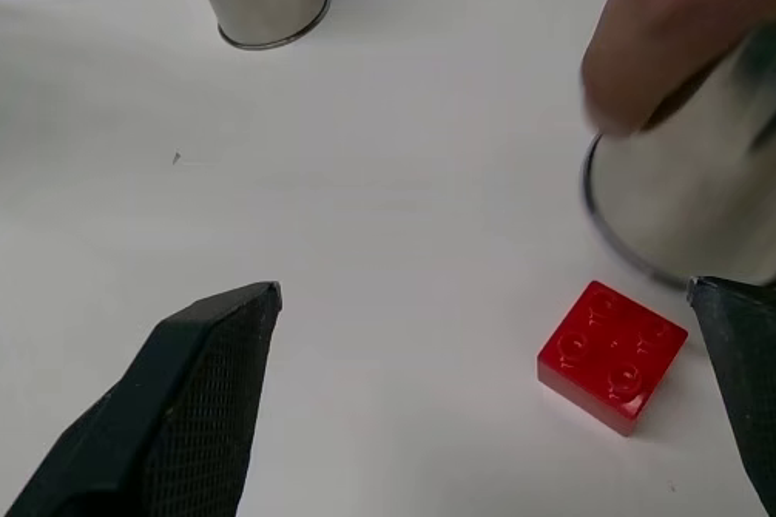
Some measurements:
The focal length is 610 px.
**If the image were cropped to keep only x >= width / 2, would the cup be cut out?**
no

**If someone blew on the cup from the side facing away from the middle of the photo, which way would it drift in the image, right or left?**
left

